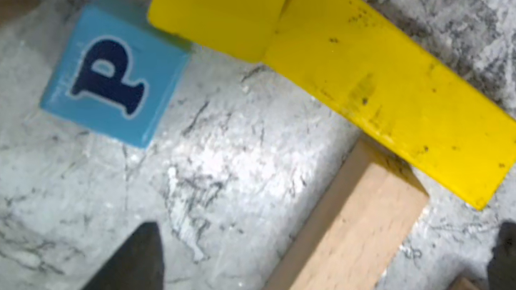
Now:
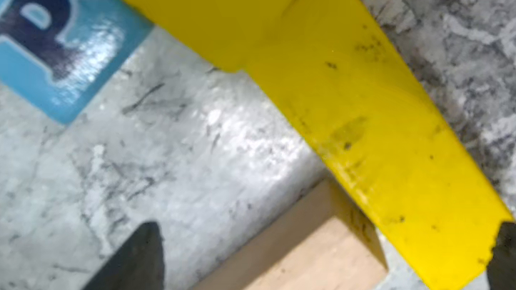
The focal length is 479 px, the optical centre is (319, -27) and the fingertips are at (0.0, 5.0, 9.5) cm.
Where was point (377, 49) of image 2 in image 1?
[365, 17]
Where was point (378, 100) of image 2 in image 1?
[377, 56]
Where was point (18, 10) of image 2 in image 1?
[90, 68]
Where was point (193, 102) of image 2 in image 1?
[236, 109]
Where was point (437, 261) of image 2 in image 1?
[465, 175]
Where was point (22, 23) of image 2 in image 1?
[95, 77]
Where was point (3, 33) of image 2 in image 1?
[83, 89]
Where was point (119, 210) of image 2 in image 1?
[200, 218]
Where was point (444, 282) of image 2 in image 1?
[478, 192]
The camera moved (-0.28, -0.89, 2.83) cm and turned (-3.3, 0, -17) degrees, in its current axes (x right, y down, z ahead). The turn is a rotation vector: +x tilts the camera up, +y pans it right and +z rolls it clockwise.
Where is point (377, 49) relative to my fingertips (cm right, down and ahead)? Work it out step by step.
Match in image 1: (365, 17)
Lens distortion: small
Without the rotation = (365, 17) rotated by (3.3, 0, 17) degrees = (354, 1)
Disparity in y = 1 - 49 = -48 px
Pixels from centre = 1 - (-27) = 28 px
Depth = (focal length * move down - pixels from centre * move ahead) / disparity = (479 * (-0.89) - 28 * 2.83) / (-48) = (-426.31 - 79.24) / (-48) = -505.55 / (-48) = 10.5 cm
Right of the camera = (x - centre x) * depth / focal length = (377 - 319) * 10.5 / 479 = 1.3 cm
Down from the camera = (y - centre y) * depth / focal length = (49 - (-27)) * 10.5 / 479 = 1.7 cm
Offset = (right, down, depth) - fingertips = (1.3, 1.7, 10.5) - (0.0, 5.0, 9.5) = (1.3, -3.3, 1.0) cm
Would the fingertips close on that exact spot? no
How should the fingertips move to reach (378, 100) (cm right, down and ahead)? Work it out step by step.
Match in image 1: (377, 56)
Lens distortion: small
Without the rotation = (377, 56) rotated by (3.3, 0, 17) degrees = (354, 41)
Disparity in y = 41 - 100 = -59 px
Pixels from centre = 41 - (-27) = 68 px
Depth = (focal length * move down - pixels from centre * move ahead) / disparity = (479 * (-0.89) - 68 * 2.83) / (-59) = (-426.31 - 192.44) / (-59) = -618.75 / (-59) = 10.5 cm
Right of the camera ≈ 1.3 cm
Down from the camera ≈ 2.6 cm
Offset = (right, down, depth) - fingertips = (1.3, 2.6, 10.5) - (0.0, 5.0, 9.5) = (1.3, -2.4, 1.0) cm
Would the fingertips close on that exact spot? no
